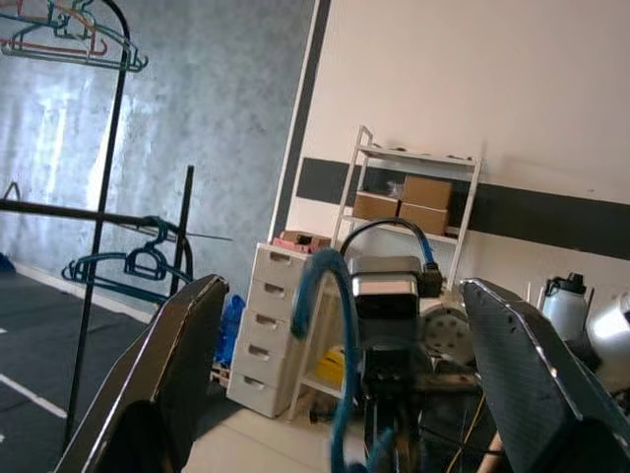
direct distance pixel (604, 317)–pixel (547, 452) (m) = 0.33
direct distance pixel (200, 386)–pixel (592, 397) (m) = 0.07
direct distance pixel (528, 304)–pixel (591, 389) (m) = 0.02
pixel (592, 397) distance from lens (m) = 0.06
pixel (200, 386) depth (m) = 0.09
distance from camera to pixel (604, 317) (m) = 0.33
